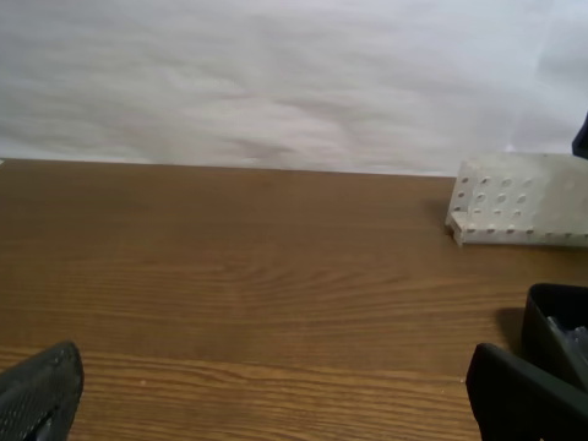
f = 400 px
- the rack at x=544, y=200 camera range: 445 millimeters
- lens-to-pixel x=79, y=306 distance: 353 millimeters
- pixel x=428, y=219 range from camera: 514 millimeters
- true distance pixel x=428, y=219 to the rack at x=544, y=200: 126 millimeters
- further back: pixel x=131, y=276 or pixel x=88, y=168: pixel x=88, y=168
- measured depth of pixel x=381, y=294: 385 millimeters
